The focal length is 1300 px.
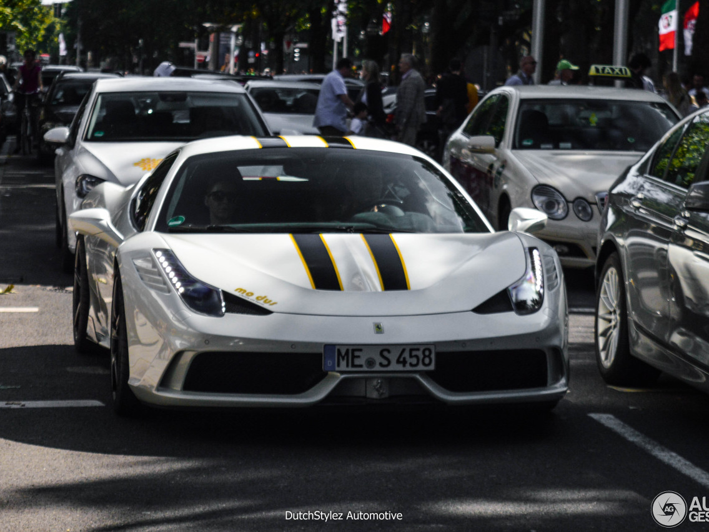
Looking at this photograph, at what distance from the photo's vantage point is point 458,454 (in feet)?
17.4

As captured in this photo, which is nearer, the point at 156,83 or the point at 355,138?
the point at 355,138

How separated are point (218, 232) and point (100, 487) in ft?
5.12

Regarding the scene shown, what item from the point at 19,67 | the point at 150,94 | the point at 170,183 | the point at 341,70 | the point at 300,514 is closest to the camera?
the point at 300,514

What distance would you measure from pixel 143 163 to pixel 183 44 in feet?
200

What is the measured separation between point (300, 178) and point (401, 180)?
1.68 feet

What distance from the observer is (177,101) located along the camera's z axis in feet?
38.8

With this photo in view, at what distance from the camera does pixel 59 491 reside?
4.72 metres

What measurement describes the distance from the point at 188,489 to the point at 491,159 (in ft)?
24.7

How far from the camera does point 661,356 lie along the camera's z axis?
6.15m

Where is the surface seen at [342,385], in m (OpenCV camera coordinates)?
(-0.05, 0.48, 5.26)

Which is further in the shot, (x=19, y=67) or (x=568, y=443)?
(x=19, y=67)

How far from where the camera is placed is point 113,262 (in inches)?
244

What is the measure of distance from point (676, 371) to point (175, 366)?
2.29 meters

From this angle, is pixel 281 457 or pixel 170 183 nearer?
pixel 281 457

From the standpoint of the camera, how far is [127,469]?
16.5 ft

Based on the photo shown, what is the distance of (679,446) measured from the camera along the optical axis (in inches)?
220

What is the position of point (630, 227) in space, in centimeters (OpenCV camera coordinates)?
(142, -20, 673)

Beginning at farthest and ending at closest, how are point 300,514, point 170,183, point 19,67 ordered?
1. point 19,67
2. point 170,183
3. point 300,514

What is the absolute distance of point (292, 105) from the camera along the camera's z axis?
65.6ft

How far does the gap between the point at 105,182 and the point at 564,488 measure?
4102 millimetres

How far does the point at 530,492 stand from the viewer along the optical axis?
4771 mm

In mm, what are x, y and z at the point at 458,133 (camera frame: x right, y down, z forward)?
(1063, -1349, 13291)
